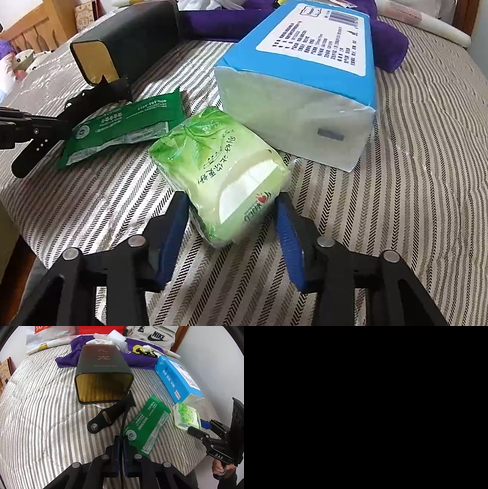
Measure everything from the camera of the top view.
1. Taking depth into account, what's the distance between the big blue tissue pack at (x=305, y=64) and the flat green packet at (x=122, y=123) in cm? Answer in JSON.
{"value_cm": 15.1}
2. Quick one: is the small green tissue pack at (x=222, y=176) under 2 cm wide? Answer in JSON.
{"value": false}
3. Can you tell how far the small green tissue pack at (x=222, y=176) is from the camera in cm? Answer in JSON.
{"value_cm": 11.5}
